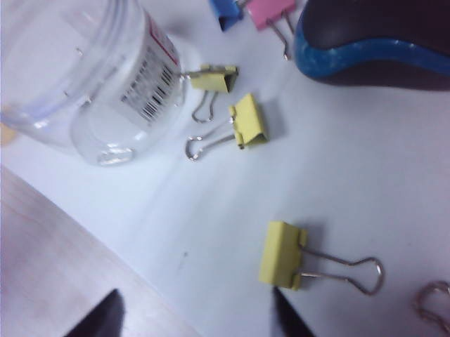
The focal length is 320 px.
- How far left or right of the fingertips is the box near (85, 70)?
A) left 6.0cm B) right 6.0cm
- A)
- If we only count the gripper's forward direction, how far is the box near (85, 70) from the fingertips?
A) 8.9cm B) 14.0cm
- A)
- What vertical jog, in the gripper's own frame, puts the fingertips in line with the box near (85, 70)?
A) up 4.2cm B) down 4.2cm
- A)
